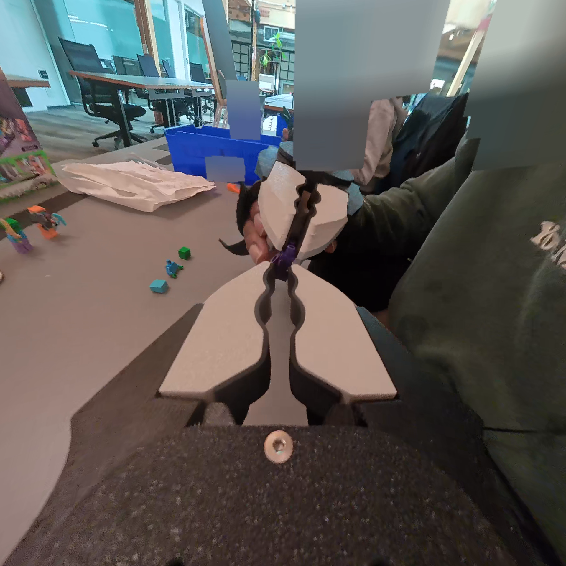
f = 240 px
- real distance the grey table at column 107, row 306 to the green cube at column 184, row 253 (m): 0.115
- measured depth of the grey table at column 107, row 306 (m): 0.264
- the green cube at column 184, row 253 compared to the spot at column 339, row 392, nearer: spot at column 339, row 392
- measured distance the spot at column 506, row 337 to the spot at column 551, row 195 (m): 0.105
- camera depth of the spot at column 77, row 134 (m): 3.338
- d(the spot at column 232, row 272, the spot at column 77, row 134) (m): 4.599
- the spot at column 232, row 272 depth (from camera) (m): 0.340
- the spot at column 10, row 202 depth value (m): 0.406
